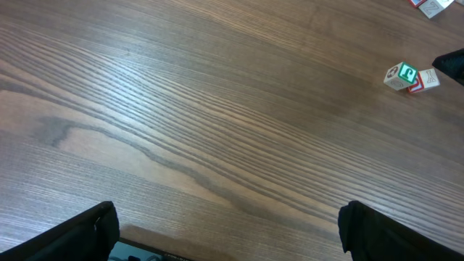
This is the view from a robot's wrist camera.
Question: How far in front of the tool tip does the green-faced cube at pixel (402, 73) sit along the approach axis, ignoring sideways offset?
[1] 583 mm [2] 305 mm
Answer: 2

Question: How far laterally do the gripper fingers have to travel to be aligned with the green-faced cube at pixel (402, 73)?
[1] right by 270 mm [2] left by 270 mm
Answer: 1

